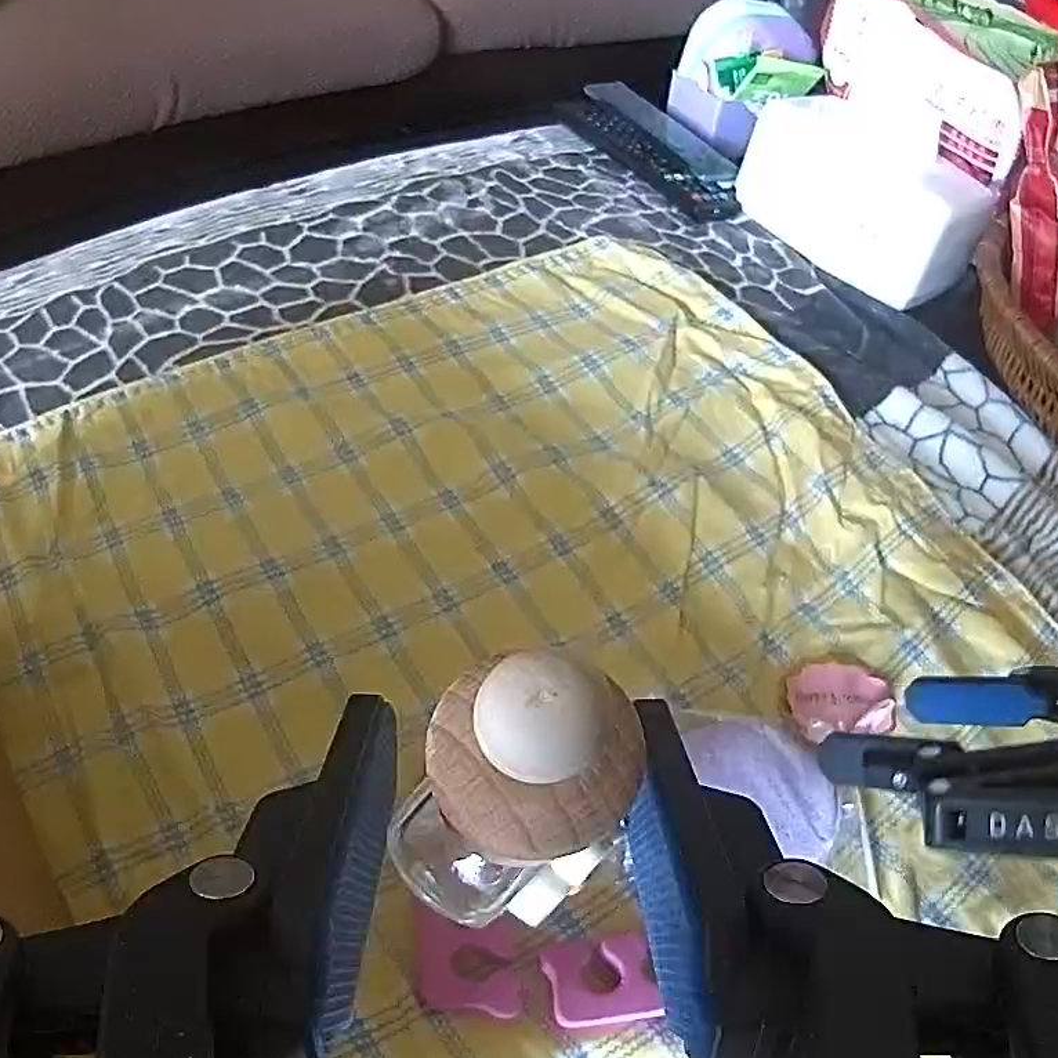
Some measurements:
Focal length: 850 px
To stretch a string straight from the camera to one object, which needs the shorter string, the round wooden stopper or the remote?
the round wooden stopper
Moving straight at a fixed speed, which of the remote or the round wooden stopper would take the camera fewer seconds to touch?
the round wooden stopper
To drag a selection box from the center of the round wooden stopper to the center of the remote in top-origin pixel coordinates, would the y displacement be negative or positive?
negative
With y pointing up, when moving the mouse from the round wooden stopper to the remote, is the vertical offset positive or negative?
positive
